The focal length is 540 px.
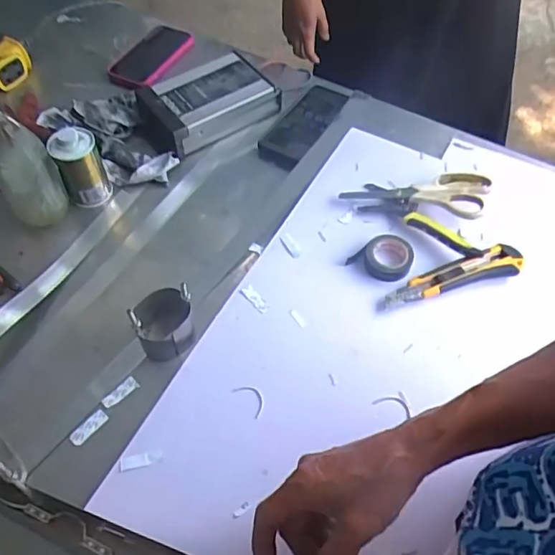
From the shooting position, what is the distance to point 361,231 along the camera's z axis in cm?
68.2

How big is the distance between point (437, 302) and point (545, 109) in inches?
66.42

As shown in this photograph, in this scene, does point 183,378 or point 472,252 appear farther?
point 472,252

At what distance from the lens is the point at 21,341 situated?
0.588m

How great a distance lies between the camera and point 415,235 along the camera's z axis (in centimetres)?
65.3

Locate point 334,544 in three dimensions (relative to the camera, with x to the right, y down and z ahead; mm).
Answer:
(40, 186, 375)

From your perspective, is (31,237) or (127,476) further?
(31,237)

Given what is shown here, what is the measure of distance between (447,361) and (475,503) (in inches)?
9.46

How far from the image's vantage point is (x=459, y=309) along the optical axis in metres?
0.611

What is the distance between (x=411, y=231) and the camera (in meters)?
0.658

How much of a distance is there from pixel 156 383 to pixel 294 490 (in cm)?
24.1

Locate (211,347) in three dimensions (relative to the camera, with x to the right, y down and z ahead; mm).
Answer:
(-71, 75, 582)

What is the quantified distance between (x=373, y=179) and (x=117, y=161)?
1.177 ft

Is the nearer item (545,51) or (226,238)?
(226,238)

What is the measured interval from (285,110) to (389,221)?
28.1 cm

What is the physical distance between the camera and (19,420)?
542 mm

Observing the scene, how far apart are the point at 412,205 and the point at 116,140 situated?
43.5 centimetres

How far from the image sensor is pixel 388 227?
67.8cm

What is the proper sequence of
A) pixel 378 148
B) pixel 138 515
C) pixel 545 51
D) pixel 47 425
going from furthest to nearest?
pixel 545 51 > pixel 378 148 > pixel 47 425 > pixel 138 515

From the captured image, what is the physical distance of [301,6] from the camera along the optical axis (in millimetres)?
1038

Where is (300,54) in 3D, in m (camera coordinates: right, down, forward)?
(0.048, -0.477, 1.154)

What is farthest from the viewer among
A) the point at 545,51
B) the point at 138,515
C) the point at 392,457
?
the point at 545,51

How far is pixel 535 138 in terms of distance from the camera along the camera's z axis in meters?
1.920
